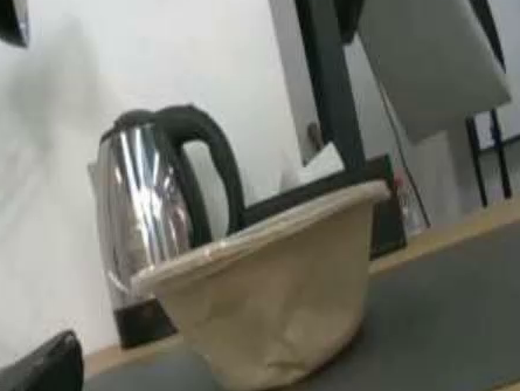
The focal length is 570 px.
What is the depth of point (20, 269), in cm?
91.9
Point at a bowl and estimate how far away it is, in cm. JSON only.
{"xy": [265, 301], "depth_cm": 31.1}
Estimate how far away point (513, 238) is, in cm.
56.8
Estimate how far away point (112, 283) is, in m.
0.80
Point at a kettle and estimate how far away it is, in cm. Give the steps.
Location: (152, 219)
Endpoints: (100, 232), (243, 216)
Span in pixels = √((243 − 100)² + (232 − 216)²) = 144 px
Real span ≈ 19.7 cm
Distance from the camera = focal length × real span ÷ span in pixels = 570 × 19.7 ÷ 144 = 78.0 cm
